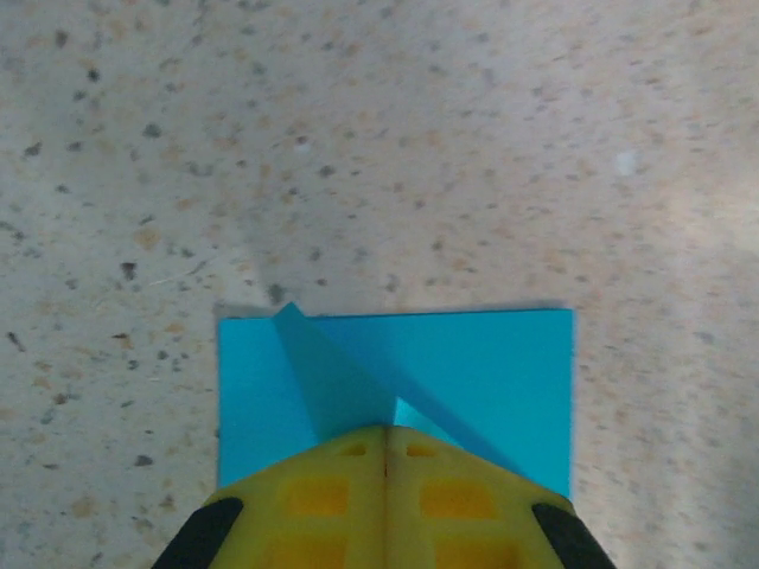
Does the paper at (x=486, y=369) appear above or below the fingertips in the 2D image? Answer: Above
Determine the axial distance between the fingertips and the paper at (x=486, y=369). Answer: 30 mm
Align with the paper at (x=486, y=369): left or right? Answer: Right
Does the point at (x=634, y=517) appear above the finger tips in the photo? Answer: No
